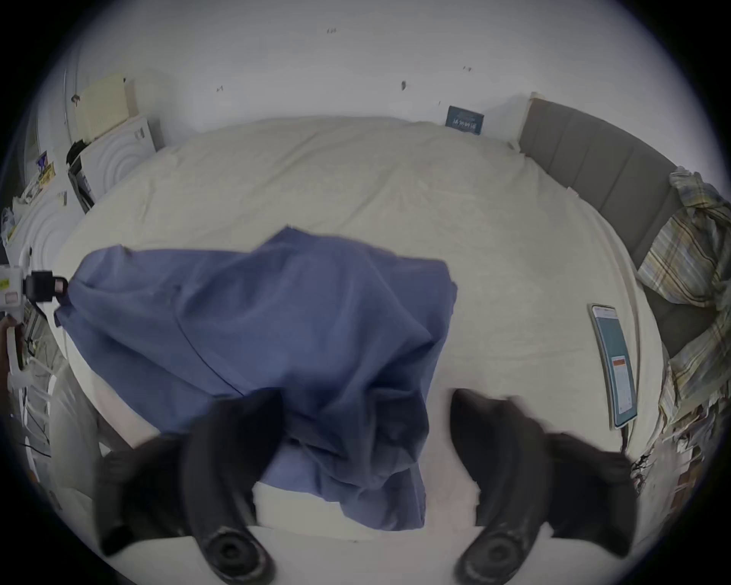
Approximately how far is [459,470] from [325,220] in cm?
27.0

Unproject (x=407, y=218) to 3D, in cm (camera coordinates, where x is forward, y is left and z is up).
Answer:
(24.6, -5.0, 8.9)

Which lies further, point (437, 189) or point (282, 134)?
point (282, 134)

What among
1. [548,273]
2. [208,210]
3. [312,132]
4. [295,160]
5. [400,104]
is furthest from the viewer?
[400,104]

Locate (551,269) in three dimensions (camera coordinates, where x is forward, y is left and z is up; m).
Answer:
(0.212, -0.241, 0.030)

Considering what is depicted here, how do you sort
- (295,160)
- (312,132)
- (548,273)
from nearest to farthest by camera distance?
(548,273)
(295,160)
(312,132)

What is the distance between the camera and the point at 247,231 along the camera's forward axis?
0.752 feet

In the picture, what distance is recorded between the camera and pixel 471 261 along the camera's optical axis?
0.211m

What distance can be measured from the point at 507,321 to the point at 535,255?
131 mm

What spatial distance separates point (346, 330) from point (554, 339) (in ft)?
0.684

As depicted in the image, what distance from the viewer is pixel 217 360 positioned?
17.3 cm

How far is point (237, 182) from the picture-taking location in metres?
0.303

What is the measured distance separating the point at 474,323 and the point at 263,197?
1.013ft

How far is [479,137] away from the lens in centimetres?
67.9

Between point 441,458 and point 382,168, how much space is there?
0.389 meters

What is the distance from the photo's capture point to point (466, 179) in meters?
0.327

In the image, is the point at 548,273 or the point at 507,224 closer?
the point at 548,273

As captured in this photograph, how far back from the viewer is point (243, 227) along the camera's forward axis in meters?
0.234

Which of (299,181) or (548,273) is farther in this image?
(299,181)

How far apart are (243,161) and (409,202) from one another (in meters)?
0.374

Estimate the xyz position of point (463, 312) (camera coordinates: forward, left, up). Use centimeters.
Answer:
(17.6, -8.6, -1.7)

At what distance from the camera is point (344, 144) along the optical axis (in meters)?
0.407

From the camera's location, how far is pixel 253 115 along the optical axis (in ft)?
2.583
